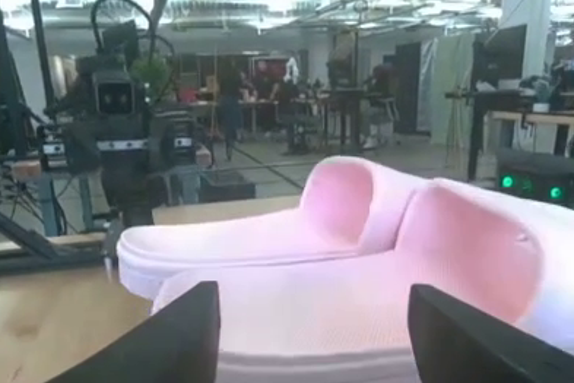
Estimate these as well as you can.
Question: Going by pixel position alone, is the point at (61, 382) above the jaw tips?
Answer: No.

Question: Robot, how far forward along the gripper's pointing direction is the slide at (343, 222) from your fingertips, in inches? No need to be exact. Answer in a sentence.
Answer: Counting only the direction the gripper points, the slide at (343, 222) is ahead of the jaw tips by 6 in.

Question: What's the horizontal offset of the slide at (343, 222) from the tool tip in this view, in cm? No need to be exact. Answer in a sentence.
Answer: Lining my fingers up with the slide at (343, 222) takes a sideways move of 3 cm right.

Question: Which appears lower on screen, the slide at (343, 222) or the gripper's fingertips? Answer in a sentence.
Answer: The gripper's fingertips are lower in the camera image.

